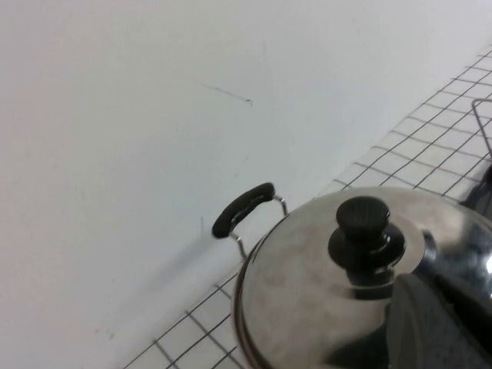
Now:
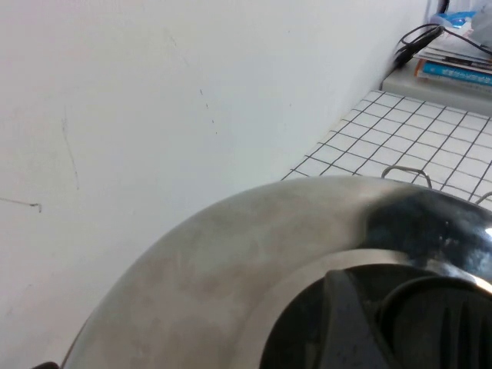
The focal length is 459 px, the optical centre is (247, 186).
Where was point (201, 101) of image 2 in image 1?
[347, 28]
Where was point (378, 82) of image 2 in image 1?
out of view
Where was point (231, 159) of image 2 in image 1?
[376, 78]
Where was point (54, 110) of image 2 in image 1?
[252, 37]
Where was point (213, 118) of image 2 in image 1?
[358, 42]
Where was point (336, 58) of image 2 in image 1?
out of view
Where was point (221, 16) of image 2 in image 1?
out of view
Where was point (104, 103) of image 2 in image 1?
[281, 32]
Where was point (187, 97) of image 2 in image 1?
[337, 25]
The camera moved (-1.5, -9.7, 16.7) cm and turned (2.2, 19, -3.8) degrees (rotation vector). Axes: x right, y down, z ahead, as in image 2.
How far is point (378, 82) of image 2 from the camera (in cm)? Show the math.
In image 1: out of view, so can't triangulate
Depth by eye ≈ 97.2 cm
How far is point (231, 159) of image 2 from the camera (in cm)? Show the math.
In image 1: (376, 78)
Lens distortion: small
With the camera's turn undone = (376, 78) rotated by (-2.2, -19, 3.8) degrees = (226, 104)
Disparity in y = 104 - 159 = -55 px
Pixels from centre = 104 - 186 = -82 px
Depth = (focal length · move down - pixels from centre · move ahead) / disparity = (459 · (-9.7) - (-82) · 16.7) / (-55) = (-4452.3 - (-1369.4)) / (-55) = -3082.9 / (-55) = 56.1 cm
